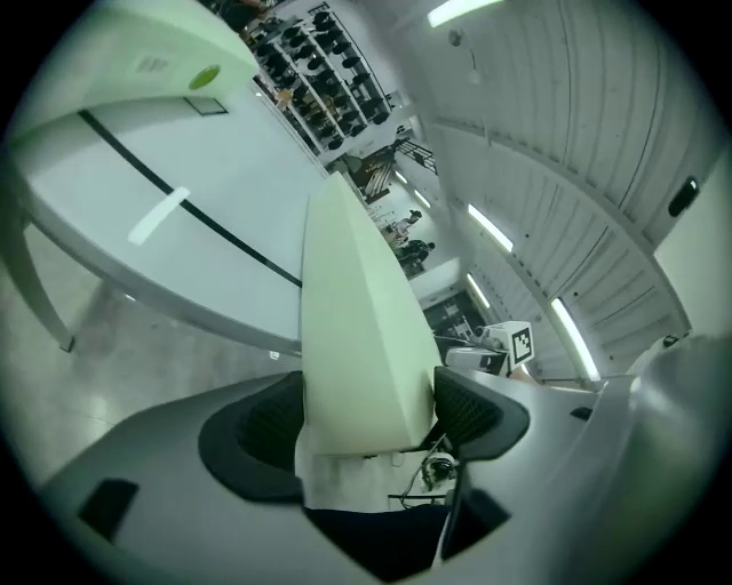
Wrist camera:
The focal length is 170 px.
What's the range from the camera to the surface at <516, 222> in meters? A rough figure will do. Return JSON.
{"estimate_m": 2.3}
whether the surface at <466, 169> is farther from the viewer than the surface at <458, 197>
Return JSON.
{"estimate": false}
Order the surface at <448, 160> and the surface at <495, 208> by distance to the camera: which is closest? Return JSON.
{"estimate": "surface at <495, 208>"}
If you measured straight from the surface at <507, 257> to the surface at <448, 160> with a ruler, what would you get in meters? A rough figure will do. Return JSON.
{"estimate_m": 2.5}
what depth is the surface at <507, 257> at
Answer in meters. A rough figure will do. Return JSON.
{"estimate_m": 2.8}
